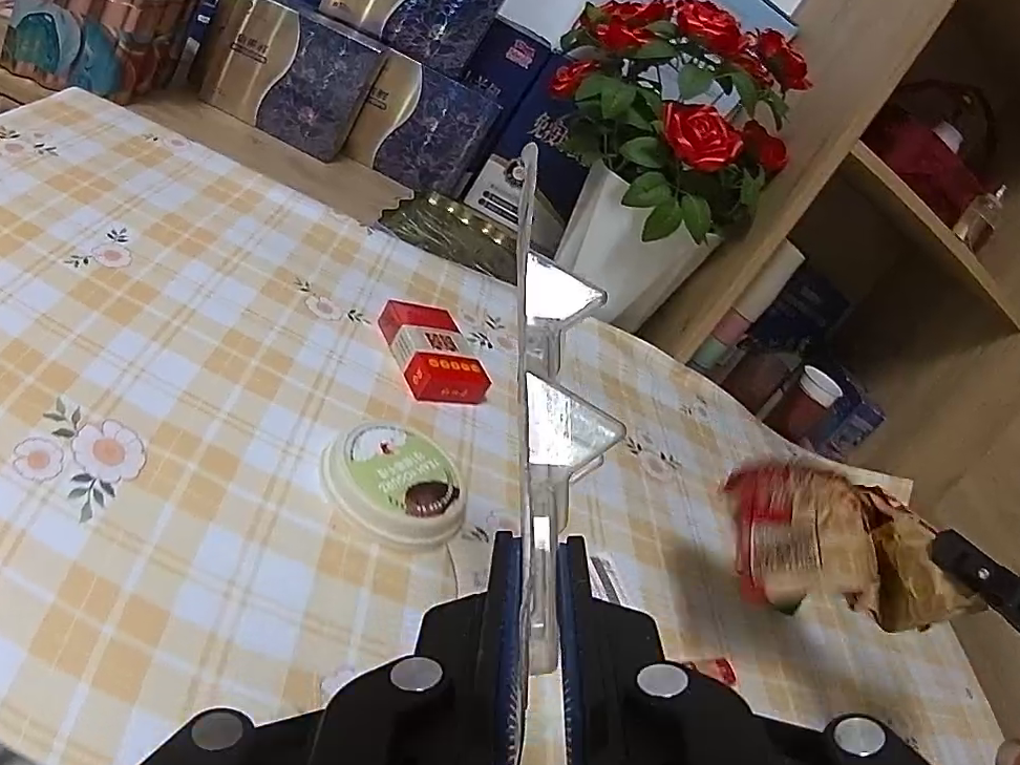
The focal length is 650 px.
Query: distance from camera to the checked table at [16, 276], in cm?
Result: 30 cm
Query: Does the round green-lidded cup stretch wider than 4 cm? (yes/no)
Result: yes
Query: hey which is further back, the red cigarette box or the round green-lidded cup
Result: the red cigarette box
